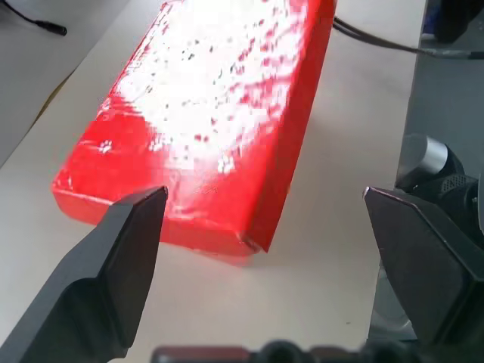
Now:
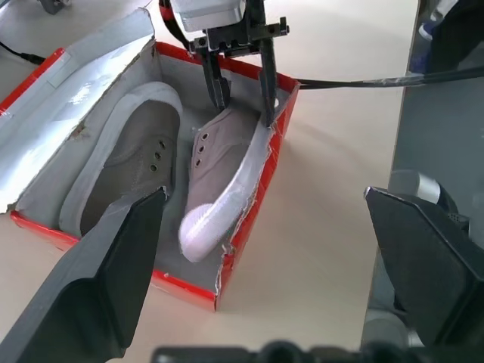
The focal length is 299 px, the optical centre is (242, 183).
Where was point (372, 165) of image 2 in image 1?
[387, 132]
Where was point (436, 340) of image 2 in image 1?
on the gripper
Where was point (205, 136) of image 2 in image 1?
moved
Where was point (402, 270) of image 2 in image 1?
on the gripper
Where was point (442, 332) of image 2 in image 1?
on the gripper
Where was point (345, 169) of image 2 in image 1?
[361, 135]
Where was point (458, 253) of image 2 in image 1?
on the gripper
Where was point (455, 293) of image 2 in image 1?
on the gripper
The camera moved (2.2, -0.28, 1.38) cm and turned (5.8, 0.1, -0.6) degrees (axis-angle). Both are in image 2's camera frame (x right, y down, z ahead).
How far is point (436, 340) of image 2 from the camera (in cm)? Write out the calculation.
Same point in image 1: it moves with the camera, so can't triangulate
Depth ≈ 6.7 cm
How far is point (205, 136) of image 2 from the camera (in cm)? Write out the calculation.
Same point in image 1: it moved, so can't triangulate
Depth ≈ 26.4 cm
